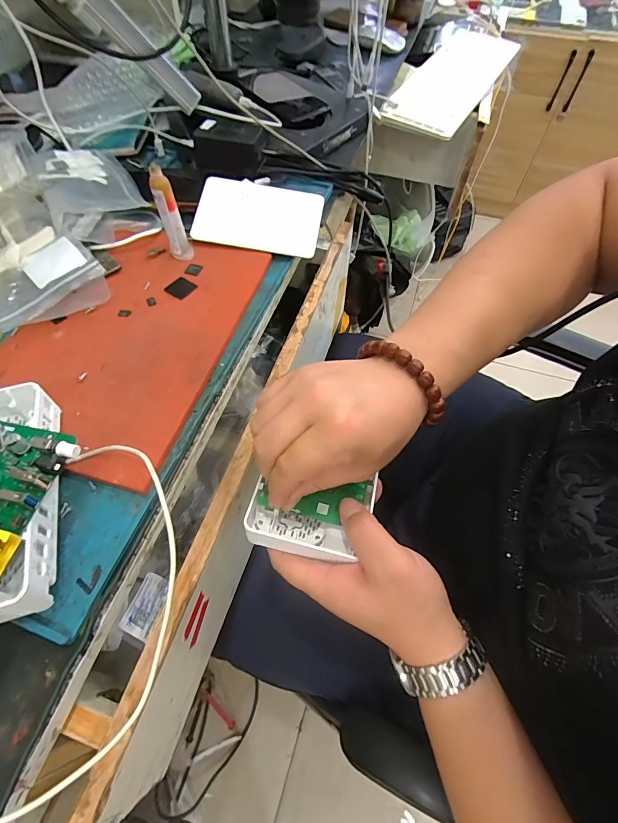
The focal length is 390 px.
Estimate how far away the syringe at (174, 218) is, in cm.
39.2
